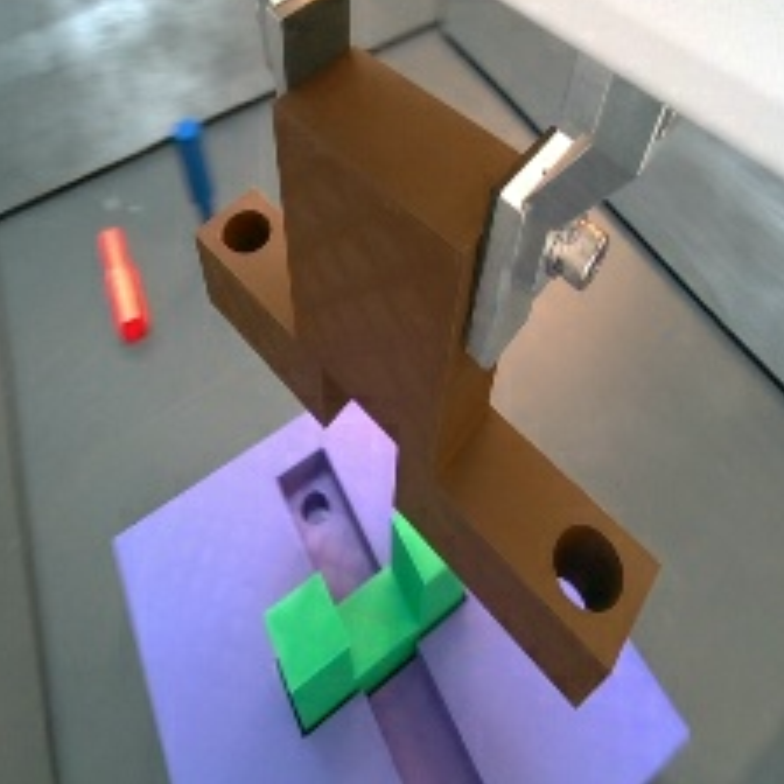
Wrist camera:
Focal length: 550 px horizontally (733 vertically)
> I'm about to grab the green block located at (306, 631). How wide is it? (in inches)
The real-world width of the green block located at (306, 631) is close to 1.2 inches.
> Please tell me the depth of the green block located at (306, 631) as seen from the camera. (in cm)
Relative to the camera, the green block located at (306, 631) sits at a depth of 24.7 centimetres.
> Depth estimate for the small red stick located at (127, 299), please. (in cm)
The range from the camera to the small red stick located at (127, 299) is 46.9 centimetres.
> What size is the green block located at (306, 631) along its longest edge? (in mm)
The true length of the green block located at (306, 631), not its pixel size, is 61 millimetres.
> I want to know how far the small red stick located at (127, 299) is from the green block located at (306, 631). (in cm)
The vector from the small red stick located at (127, 299) to the green block located at (306, 631) has a length of 31.0 centimetres.
